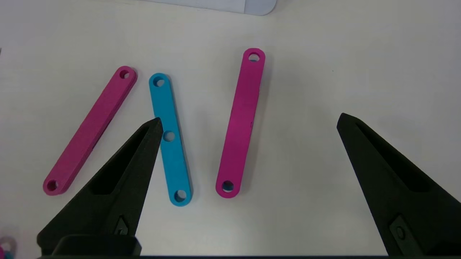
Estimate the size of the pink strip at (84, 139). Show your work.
Physical size ~ 12.7 cm
Edge pixels: (49, 195), (131, 68)
Apparent size = sqrt((131 - 49)**2 + (195 - 68)**2) = 151 px
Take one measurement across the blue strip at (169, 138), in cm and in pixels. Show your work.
Physical size ~ 11.6 cm
Edge pixels: (158, 73), (182, 205)
Apparent size = sqrt((182 - 158)**2 + (205 - 73)**2) = 134 px
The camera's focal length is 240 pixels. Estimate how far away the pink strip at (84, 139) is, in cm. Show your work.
Depth = focal length * physical size / apparent size = 240 * 12.7 / 151 = 20.2 cm
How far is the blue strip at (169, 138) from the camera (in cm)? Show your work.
Depth = focal length * physical size / apparent size = 240 * 11.6 / 134 = 20.8 cm
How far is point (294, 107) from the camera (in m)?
0.205
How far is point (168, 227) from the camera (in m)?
0.192
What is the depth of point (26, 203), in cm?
20.1
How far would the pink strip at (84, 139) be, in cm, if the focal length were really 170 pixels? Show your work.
Depth = focal length * physical size / apparent size = 170 * 12.7 / 151 = 14.3 cm
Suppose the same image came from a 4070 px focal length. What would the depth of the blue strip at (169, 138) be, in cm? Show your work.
Depth = focal length * physical size / apparent size = 4070 * 11.6 / 134 = 352.3 cm
